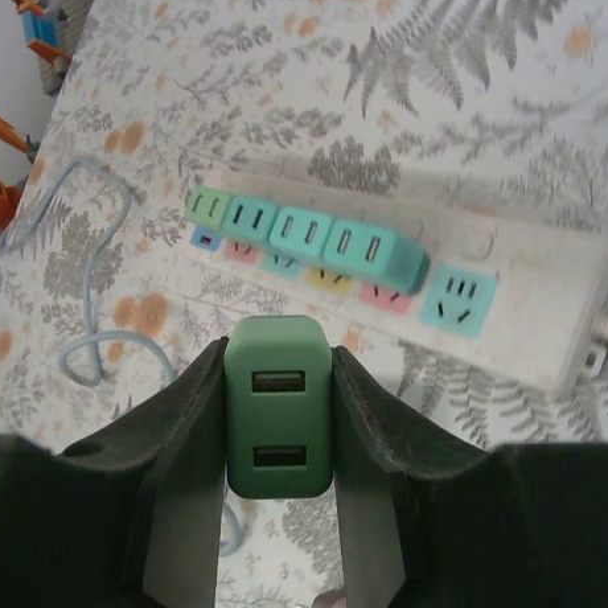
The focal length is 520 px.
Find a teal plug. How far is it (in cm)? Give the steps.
Position in the image: (276, 356)
Opposite edges: (277, 316), (279, 497)
Span in the image = sqrt((279 - 277)^2 + (497 - 316)^2) = 181 px
True span: about 4.4 cm
Distance from the camera = focal length * true span / span in the image = 520 * 4.4 / 181 = 12.6 cm
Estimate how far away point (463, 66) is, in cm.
34.3
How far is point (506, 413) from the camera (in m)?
0.275
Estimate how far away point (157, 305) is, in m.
0.475
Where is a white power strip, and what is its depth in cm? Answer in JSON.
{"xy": [550, 274], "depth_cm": 25.0}
